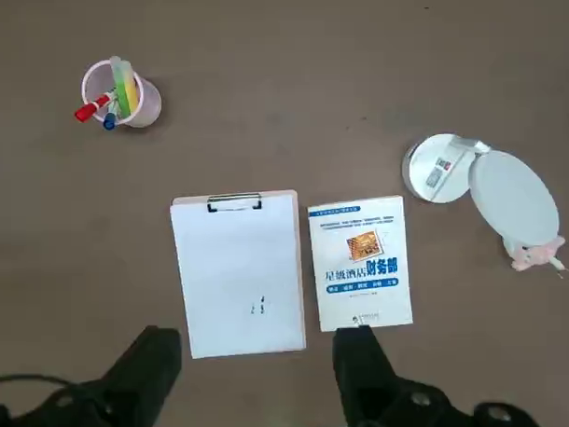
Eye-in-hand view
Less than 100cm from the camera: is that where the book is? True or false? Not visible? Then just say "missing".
True.
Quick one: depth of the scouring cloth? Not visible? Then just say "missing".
missing
